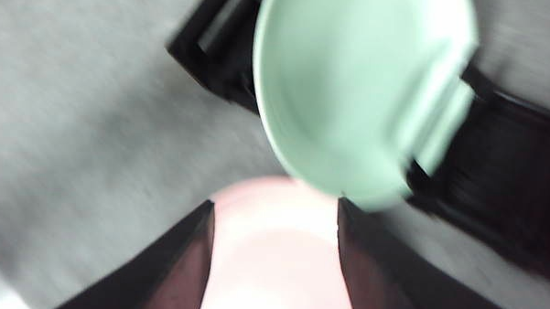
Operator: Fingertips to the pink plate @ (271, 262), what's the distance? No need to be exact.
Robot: 243 millimeters
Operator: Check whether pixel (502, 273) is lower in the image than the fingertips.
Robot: yes
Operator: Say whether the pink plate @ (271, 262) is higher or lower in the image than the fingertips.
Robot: lower
